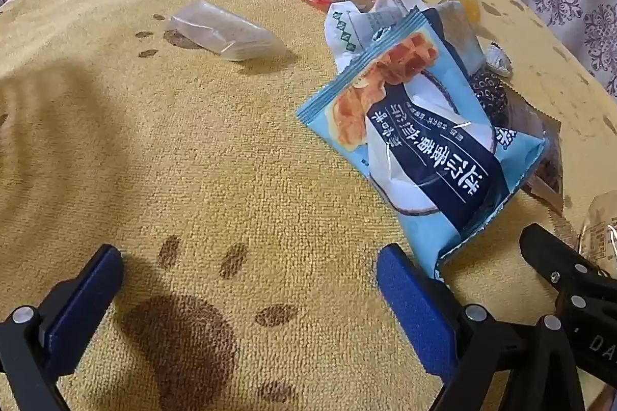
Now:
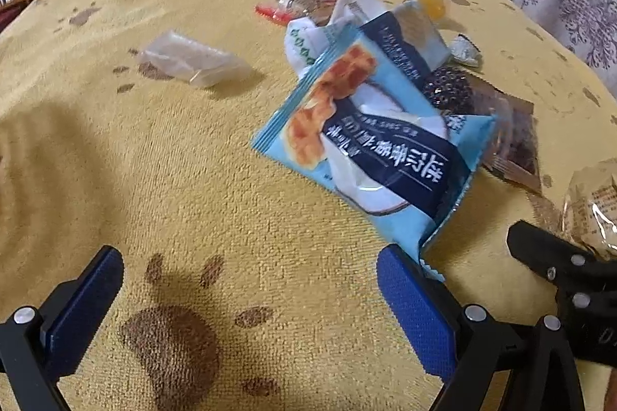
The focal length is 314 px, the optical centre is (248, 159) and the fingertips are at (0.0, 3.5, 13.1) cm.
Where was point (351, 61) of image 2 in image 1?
[411, 48]
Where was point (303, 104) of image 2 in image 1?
[354, 82]
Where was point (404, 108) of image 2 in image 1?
[456, 108]
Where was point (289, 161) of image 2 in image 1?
[330, 138]
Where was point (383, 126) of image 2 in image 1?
[431, 123]
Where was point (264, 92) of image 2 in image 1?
[298, 74]
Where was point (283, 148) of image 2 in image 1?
[326, 124]
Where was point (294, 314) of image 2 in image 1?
[320, 315]
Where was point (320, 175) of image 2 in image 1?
[358, 158]
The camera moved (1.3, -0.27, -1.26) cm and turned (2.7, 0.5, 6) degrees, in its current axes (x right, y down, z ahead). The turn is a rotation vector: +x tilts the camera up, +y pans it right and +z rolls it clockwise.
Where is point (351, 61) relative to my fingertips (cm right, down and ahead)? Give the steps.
Same point in image 1: (411, 48)
Lens distortion: too large to triangulate
Depth by eye ≈ 13.5 cm
Right of the camera ≈ 4.8 cm
Down from the camera ≈ -4.6 cm
From the fingertips = (right, down, depth) - fingertips = (4.8, -4.6, 13.5) - (0.0, 3.5, 13.1) = (4.8, -8.1, 0.4) cm
Between the fingers? no
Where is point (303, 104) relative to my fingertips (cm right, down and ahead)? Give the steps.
Same point in image 1: (354, 82)
Lens distortion: too large to triangulate
Depth by eye ≈ 13.6 cm
Right of the camera ≈ 2.5 cm
Down from the camera ≈ -2.5 cm
From the fingertips = (right, down, depth) - fingertips = (2.5, -2.5, 13.6) - (0.0, 3.5, 13.1) = (2.5, -6.0, 0.5) cm
Between the fingers? no
